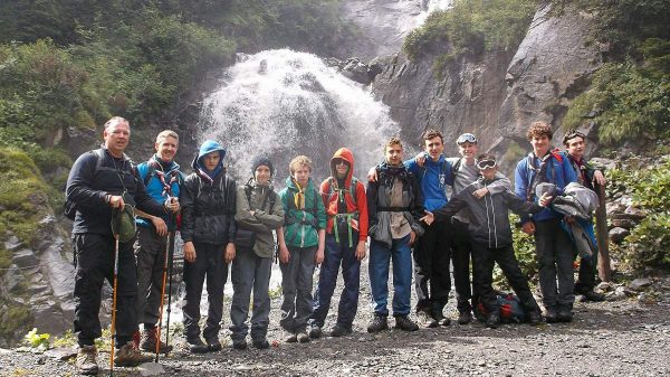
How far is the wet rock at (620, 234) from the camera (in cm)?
796.9
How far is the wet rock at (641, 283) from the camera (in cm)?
678.9
